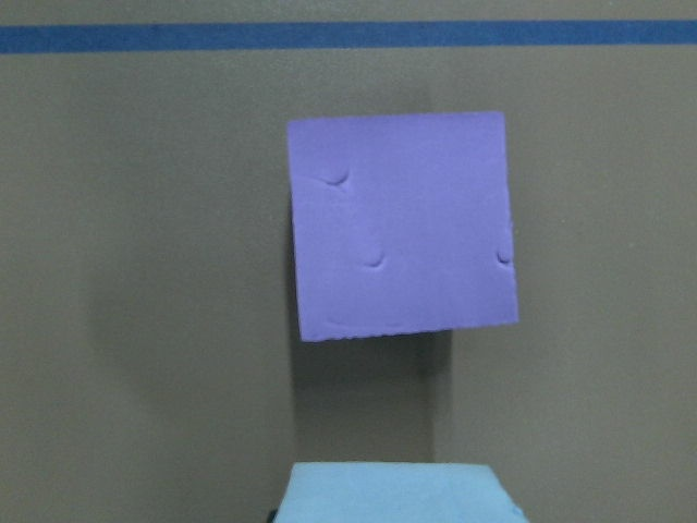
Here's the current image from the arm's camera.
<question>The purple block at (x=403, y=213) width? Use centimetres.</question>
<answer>roughly 6.0 cm</answer>
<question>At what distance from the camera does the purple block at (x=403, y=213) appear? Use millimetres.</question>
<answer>Somewhere near 137 mm.</answer>
